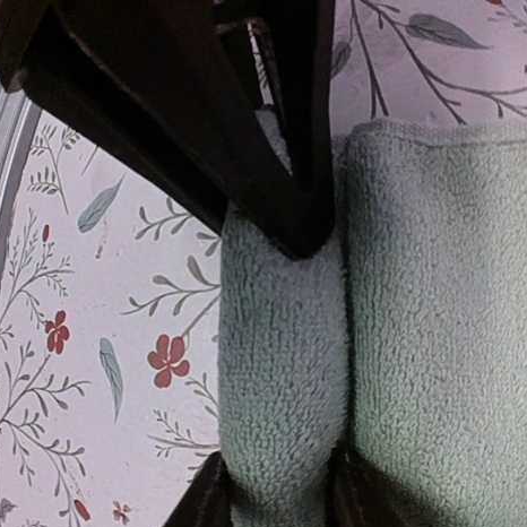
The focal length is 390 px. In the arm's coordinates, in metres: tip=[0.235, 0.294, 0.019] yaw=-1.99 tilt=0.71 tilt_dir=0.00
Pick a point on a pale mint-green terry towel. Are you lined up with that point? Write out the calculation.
Pale mint-green terry towel: at (490, 285)
Spot straight below the gripper: (281, 466)
Offset right in the image ≈ 0.054 m
Offset up in the image ≈ 0.044 m
Image right, in the arm's axes = (cos(yaw), sin(yaw)) = (cos(-1.99), sin(-1.99)) = (-0.407, -0.913)
Image up, in the arm's axes = (-sin(yaw), cos(yaw)) = (0.913, -0.407)
Move = offset right × image right + offset up × image up = 0.054 × (-0.407, -0.913) + 0.044 × (0.913, -0.407) = (0.018, -0.067) m
New position = tip + move = (0.235, 0.294) + (0.018, -0.067) = (0.253, 0.227) m
Distance to move = √(0.018² + (-0.067)²) = 0.069 m
Lined up (within 0.02 m)? 0.069 ≥ 0.02, so no
